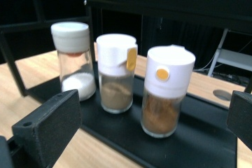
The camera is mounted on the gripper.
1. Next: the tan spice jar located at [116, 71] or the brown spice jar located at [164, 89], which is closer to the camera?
The brown spice jar.
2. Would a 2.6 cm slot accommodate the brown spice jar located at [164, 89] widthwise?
Nope.
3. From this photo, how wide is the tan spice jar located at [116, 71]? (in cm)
5.4 cm.
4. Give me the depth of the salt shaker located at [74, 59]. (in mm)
252 mm.
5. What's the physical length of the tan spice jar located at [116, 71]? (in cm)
13.7 cm.
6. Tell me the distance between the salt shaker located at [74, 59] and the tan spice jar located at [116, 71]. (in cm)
8.4 cm.
